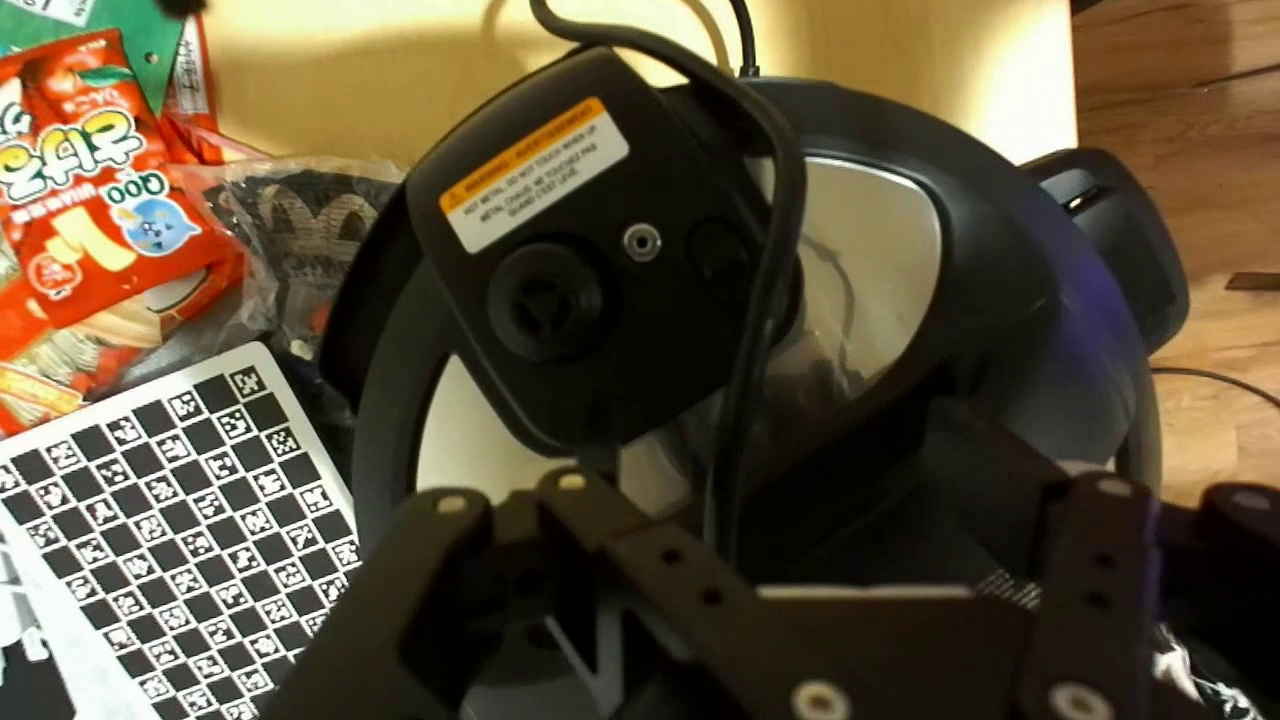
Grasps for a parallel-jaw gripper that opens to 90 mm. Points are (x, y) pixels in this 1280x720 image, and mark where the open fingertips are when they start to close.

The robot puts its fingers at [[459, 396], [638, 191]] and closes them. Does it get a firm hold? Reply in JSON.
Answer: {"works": true}

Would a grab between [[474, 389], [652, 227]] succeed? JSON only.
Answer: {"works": true}

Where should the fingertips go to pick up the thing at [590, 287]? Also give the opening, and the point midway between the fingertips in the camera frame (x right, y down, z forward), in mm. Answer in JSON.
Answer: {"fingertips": [[555, 205], [562, 397]], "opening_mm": 50, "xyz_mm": [-22, -16, 191]}

